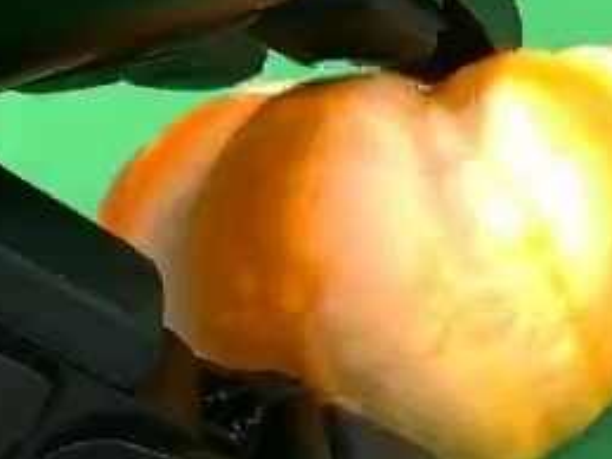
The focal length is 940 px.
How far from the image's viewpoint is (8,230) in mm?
86

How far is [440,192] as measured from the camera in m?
0.119

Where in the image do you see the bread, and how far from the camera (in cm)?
[478,263], 11.7 cm

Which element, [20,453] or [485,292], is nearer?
[20,453]

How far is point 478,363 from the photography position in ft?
0.383

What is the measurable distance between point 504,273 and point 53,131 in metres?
0.209

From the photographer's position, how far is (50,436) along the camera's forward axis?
0.272ft

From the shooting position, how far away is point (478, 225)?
0.118 metres

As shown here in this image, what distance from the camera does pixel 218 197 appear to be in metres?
0.127

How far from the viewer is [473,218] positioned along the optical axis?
0.119 m

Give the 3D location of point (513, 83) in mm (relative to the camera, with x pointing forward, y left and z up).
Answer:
(126, -28, 20)

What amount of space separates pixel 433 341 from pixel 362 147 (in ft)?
0.086

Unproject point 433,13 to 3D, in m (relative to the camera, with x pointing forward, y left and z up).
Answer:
(0.134, -0.018, 0.031)

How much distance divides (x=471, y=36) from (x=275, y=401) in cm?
7.0

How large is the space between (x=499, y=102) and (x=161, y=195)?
0.163 feet

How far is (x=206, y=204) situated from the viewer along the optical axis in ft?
0.420
